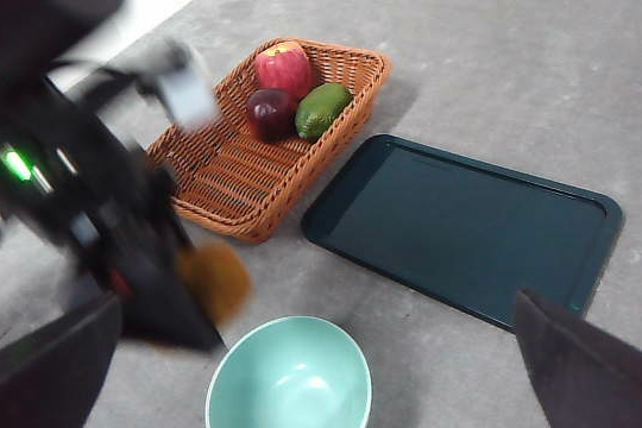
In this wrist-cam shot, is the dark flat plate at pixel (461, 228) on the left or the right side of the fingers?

It's right for the dark flat plate.

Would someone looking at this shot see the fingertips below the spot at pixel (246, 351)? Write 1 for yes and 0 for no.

0.

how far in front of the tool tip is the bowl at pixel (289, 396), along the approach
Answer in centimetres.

I'd say 23.4 centimetres.

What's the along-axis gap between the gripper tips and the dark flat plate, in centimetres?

Something like 35.1 centimetres.

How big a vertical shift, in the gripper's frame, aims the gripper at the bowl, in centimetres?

Offset is 24.6 centimetres down.

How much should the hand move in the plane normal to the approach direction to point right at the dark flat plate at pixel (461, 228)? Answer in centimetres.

Move the gripper 13.7 centimetres to the right and 15.5 centimetres down.

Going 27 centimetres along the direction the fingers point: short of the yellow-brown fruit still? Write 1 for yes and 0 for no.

0

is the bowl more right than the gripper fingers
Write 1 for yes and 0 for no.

0

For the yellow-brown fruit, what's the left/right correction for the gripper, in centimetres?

My estimate is 5.7 centimetres to the left.

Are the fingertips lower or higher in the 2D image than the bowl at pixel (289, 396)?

In the 2D image, the fingertips appear higher than the bowl at pixel (289, 396).

